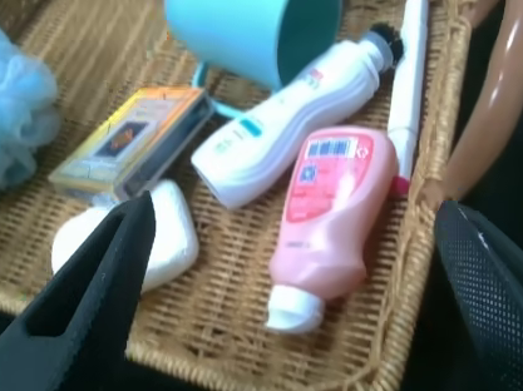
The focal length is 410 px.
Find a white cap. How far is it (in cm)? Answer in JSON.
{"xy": [296, 307], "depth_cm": 19.5}
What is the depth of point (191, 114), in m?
0.26
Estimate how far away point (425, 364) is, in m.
0.21
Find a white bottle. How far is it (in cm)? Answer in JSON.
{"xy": [246, 154], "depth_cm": 22.8}
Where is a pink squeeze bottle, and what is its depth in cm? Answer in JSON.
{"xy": [346, 167], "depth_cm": 21.0}
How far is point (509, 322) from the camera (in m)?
0.09
